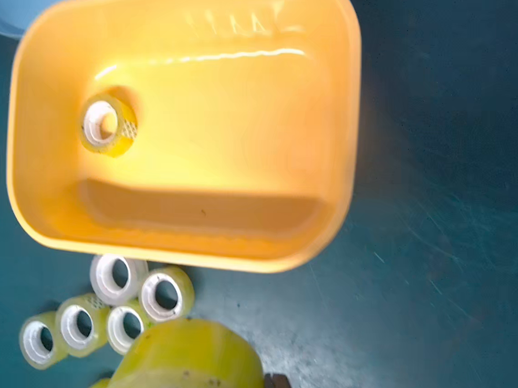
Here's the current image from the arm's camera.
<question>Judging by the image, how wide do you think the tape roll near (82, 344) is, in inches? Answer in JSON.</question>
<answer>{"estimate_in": 1.9}</answer>
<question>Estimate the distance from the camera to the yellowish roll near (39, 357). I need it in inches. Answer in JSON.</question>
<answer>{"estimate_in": 11.2}</answer>
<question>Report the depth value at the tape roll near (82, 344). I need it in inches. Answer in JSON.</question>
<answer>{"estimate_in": 10.8}</answer>
